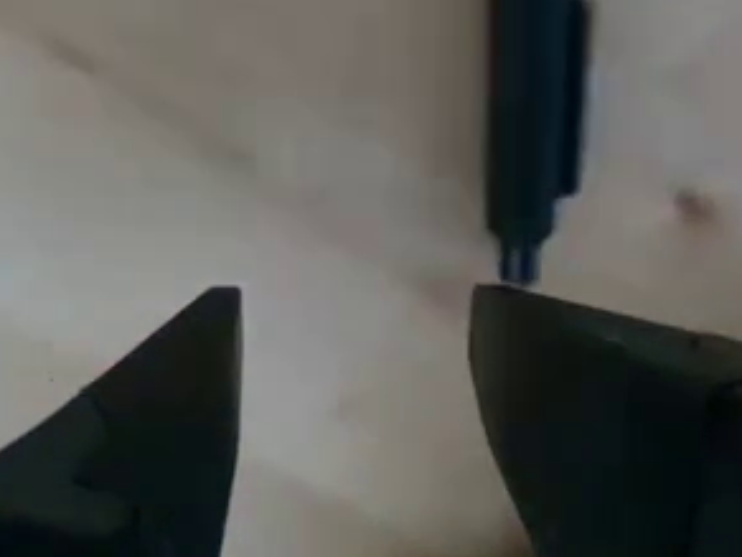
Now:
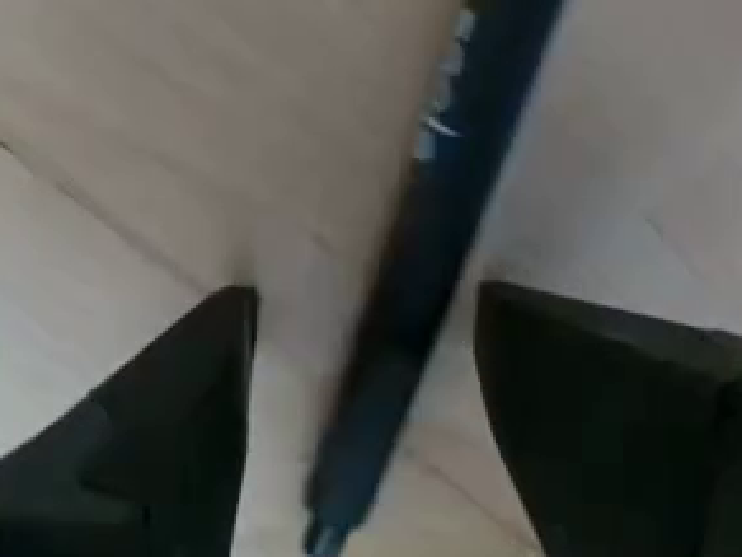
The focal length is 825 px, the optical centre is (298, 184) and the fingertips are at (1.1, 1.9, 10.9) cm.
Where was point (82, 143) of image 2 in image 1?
[161, 66]
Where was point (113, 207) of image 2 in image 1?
[193, 120]
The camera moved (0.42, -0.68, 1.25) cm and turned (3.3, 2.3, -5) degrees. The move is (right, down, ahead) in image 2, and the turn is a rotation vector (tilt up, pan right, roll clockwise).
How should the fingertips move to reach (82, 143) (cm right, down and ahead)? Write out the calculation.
Match in image 1: (161, 66)
Lens distortion: small
Without the rotation = (161, 66) rotated by (-3.3, -2.3, 5) degrees = (137, 101)
Shift in x = 137 - 82 = 55 px
Pixels from centre = 137 - 298 = -161 px
Depth = (focal length * move right - pixels from centre * move ahead) / shift = (825 * 0.42 - (-161) * 1.25) / 55 = (346.5 - (-201.25)) / 55 = 547.75 / 55 = 10.0 cm
Right of the camera = (x - centre x) * depth / focal length = (82 - 298) * 10.0 / 825 = -2.6 cm
Down from the camera = (y - centre y) * depth / focal length = (143 - 184) * 10.0 / 825 = -0.5 cm
Offset = (right, down, depth) - fingertips = (-2.6, -0.5, 10.0) - (1.1, 1.9, 10.9) = (-3.7, -2.4, -0.9) cm
If I closed now, would that point be between the fingertips? no
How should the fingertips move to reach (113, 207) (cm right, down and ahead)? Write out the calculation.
Match in image 1: (193, 120)
Lens distortion: small
Without the rotation = (193, 120) rotated by (-3.3, -2.3, 5) degrees = (164, 157)
Shift in x = 164 - 113 = 51 px
Pixels from centre = 164 - 298 = -134 px
Depth = (focal length * move right - pixels from centre * move ahead) / shift = (825 * 0.42 - (-134) * 1.25) / 51 = (346.5 - (-167.5)) / 51 = 514 / 51 = 10.1 cm
Right of the camera = (x - centre x) * depth / focal length = (113 - 298) * 10.1 / 825 = -2.3 cm
Down from the camera = (y - centre y) * depth / focal length = (207 - 184) * 10.1 / 825 = 0.3 cm
Offset = (right, down, depth) - fingertips = (-2.3, 0.3, 10.1) - (1.1, 1.9, 10.9) = (-3.4, -1.6, -0.8) cm
If I closed now, would that point be between the fingertips? maybe
